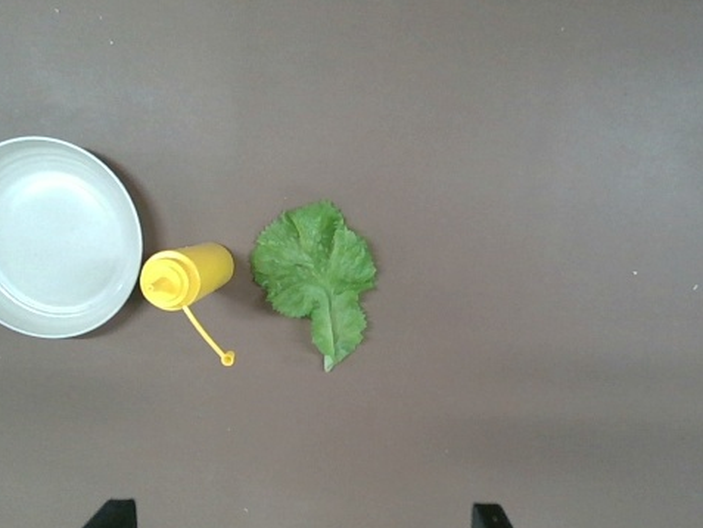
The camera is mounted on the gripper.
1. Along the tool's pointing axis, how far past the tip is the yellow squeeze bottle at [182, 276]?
280 mm in the pointing direction.
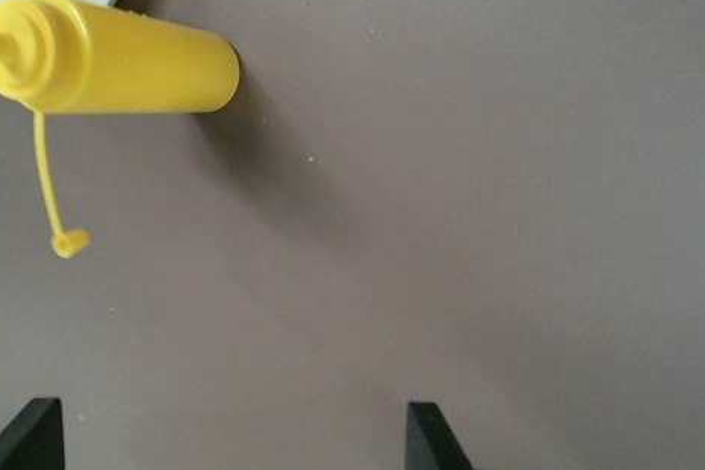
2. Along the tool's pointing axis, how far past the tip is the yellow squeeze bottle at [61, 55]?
63 mm in the pointing direction.
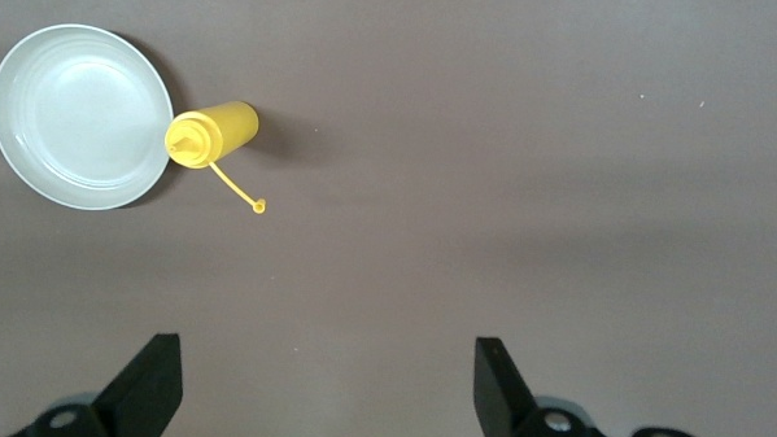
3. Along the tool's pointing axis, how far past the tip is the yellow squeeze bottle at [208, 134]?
249 mm in the pointing direction.
